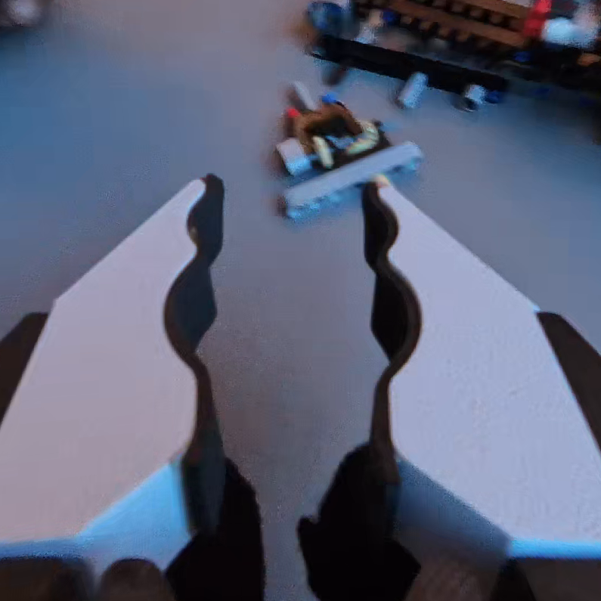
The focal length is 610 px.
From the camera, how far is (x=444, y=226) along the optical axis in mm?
219

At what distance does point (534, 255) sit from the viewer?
0.688ft

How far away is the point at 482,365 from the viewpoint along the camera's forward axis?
85 millimetres

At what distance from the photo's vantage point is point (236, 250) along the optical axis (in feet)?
0.733

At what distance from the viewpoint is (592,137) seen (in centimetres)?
22.9
